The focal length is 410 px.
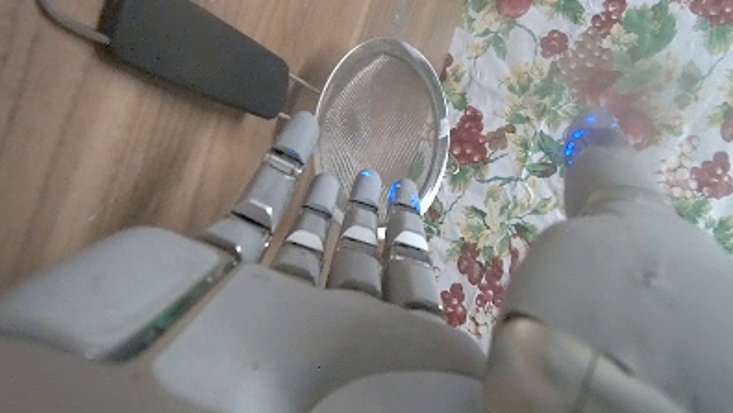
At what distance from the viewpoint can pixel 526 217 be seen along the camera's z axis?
0.61 m

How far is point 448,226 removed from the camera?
64.1 centimetres

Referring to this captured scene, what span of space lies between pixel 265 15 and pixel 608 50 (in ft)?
1.84

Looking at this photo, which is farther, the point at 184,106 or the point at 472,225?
the point at 472,225

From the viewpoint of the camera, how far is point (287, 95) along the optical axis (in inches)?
10.85

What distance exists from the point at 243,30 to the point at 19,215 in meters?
0.12

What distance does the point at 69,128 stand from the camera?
0.523 feet

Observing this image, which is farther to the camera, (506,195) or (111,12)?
(506,195)

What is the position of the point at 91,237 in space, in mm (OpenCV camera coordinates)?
(-108, 11, 183)

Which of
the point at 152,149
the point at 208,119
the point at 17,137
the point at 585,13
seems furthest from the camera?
the point at 585,13

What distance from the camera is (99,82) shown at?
0.535ft

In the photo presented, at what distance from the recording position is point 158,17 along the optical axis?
0.17 meters

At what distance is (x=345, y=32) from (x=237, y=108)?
0.13 meters

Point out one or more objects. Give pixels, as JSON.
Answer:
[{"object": "sieve mesh", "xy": [382, 117]}]

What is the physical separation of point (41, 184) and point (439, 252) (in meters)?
0.54

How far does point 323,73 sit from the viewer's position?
0.31m

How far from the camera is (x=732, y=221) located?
1.710 ft

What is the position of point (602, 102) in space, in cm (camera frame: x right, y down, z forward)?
(35.8, -14.5, 57.8)
